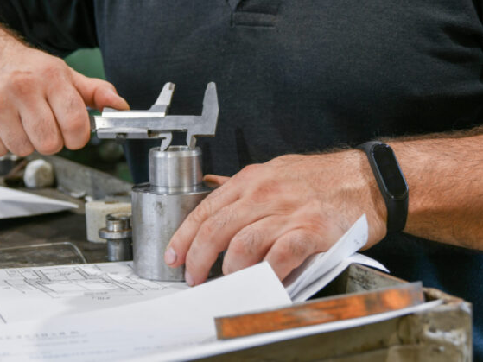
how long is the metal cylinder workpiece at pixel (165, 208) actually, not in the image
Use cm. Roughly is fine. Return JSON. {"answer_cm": 10}
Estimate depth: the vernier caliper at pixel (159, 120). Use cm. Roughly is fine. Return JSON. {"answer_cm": 65}
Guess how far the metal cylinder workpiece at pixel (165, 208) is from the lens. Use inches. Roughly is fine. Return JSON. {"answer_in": 24}
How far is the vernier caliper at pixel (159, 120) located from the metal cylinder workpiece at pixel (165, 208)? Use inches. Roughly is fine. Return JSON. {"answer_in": 3}
